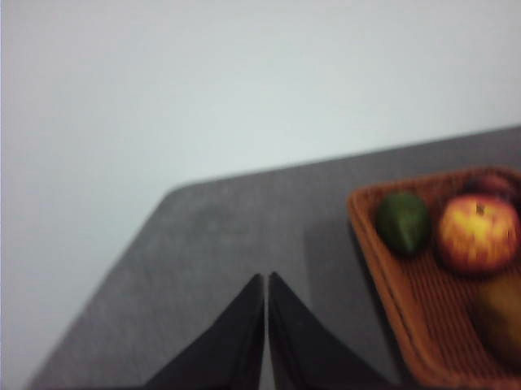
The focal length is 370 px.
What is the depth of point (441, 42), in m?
0.656
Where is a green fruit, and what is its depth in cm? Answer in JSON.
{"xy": [402, 213], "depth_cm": 38.8}
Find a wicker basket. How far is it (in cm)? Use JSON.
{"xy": [426, 300], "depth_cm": 33.9}
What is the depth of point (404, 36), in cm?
65.2
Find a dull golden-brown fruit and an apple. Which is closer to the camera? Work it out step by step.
Dull golden-brown fruit: pixel (498, 300), depth ≈ 27.0 cm
Apple: pixel (478, 235), depth ≈ 32.1 cm
Comparison: 27.0 < 32.1
Closer to the camera: dull golden-brown fruit
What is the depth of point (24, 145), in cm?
74.7
